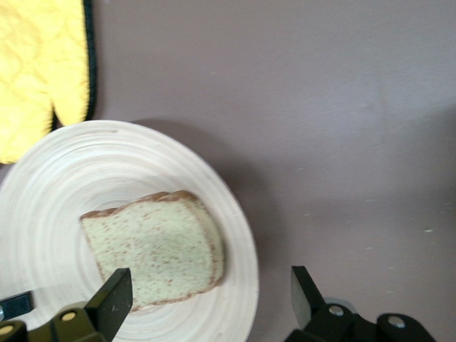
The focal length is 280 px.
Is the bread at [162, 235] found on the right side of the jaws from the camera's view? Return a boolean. False
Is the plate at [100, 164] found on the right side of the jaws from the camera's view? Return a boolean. False
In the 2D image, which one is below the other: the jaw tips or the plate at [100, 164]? The jaw tips appear below the plate at [100, 164] in the 2D image.
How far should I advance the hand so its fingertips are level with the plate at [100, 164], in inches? Roughly 5.2in ahead of the tips.
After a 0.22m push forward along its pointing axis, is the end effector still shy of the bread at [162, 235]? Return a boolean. False
